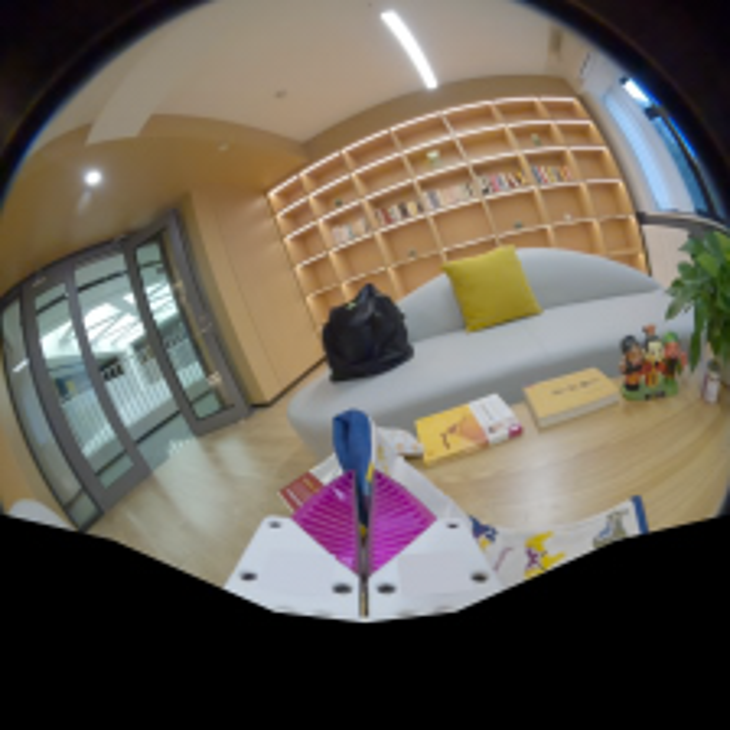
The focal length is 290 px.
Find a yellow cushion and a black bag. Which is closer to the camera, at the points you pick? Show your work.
Yellow cushion: at (493, 288), depth ≈ 124.2 cm
Black bag: at (366, 337), depth ≈ 112.7 cm
Compare the depths: 112.7 < 124.2
Closer: black bag
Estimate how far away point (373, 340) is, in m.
1.147
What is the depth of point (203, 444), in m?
2.181
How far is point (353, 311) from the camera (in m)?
1.115
